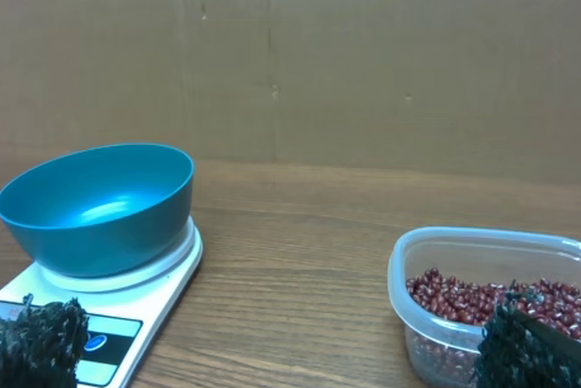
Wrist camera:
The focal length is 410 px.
If a marble started at the white scale @ (129, 300) and rolled straight toward the right edge of the photo, would it cross the photo's centre line?
A) no
B) yes
B
Suppose the picture is shown in a mirror. Does the blue bowl @ (92, 211) then appear on the left?
A) yes
B) no
B
Suppose another picture is butted against this photo's right edge. Is the blue bowl @ (92, 211) nearer that shared border than the opposite edge?
A) yes
B) no
B
